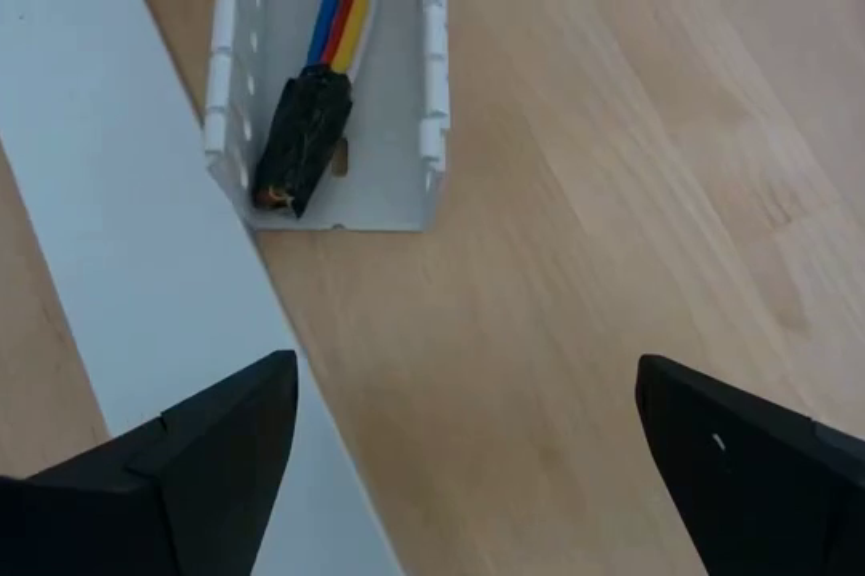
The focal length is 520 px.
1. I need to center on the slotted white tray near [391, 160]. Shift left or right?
Left.
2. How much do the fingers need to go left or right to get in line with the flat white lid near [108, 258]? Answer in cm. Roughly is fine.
Left: 10cm.
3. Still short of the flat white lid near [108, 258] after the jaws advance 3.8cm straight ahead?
Yep.
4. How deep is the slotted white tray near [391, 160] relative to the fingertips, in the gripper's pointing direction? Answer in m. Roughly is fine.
0.08m.
